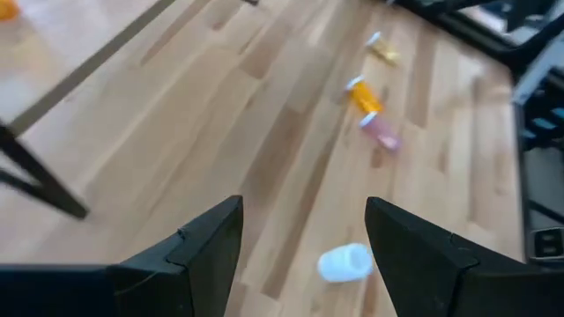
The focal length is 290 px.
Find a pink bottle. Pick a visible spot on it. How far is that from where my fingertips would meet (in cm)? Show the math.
Where the fingertips would meet: pixel (310, 210), depth: about 11.0 cm
Pink bottle: pixel (373, 124), depth: about 42.6 cm
Ahead = object depth - fingertip depth = 42.6 - 11.0 = 31.6 cm
Right of the fingertips: about 12.3 cm
Down from the fingertips: about -7.3 cm
Straight-line distance = sqrt(ahead^2 + right^2 + down^2) = sqrt(31.6^2 + 12.3^2 + (-7.3)^2) = 34.7 cm
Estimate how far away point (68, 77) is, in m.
0.165
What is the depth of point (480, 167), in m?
0.457
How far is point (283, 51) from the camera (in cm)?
44.0
